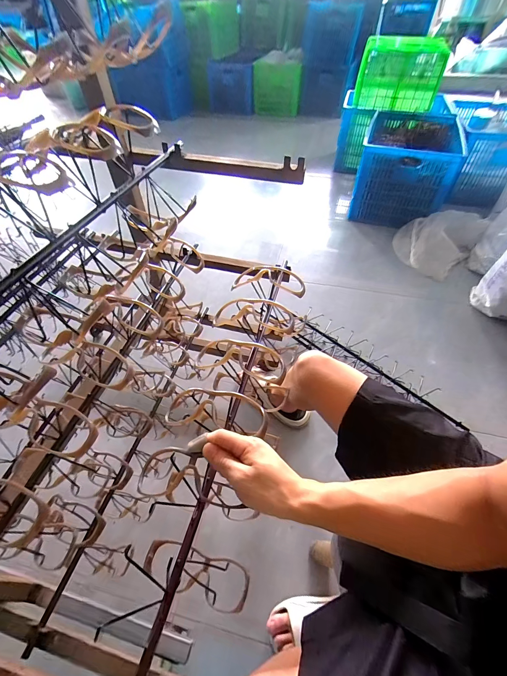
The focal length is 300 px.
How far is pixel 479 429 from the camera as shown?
87.8cm

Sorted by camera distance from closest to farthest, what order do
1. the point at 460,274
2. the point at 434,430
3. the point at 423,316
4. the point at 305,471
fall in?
the point at 434,430 < the point at 305,471 < the point at 423,316 < the point at 460,274

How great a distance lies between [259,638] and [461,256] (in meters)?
1.57

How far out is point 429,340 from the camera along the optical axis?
109.9cm

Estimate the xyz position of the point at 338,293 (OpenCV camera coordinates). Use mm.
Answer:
(355, -184, 1236)

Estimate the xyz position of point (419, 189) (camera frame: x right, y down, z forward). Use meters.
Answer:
(0.828, -0.738, 1.481)

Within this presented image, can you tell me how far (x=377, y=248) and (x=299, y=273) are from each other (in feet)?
1.55

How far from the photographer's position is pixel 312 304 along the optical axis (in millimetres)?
1129

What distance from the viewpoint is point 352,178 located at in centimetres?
214.4

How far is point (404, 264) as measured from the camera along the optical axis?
1.40m

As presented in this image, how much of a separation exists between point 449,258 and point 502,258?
12.43 inches

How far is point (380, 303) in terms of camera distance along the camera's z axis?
4.004ft

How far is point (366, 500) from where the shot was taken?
1.003ft

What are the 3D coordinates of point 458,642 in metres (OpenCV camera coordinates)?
(0.215, 0.318, 0.310)

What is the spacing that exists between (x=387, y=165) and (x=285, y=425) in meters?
1.37

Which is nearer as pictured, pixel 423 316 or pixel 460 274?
pixel 423 316

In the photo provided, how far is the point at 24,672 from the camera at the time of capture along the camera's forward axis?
0.30 m

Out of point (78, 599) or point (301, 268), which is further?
point (301, 268)

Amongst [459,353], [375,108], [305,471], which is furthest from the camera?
[375,108]

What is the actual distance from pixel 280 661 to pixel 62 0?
95.3 cm

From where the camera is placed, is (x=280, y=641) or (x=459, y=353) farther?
(x=459, y=353)

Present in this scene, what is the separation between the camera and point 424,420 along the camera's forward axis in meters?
0.44

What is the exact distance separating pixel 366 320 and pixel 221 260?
681mm
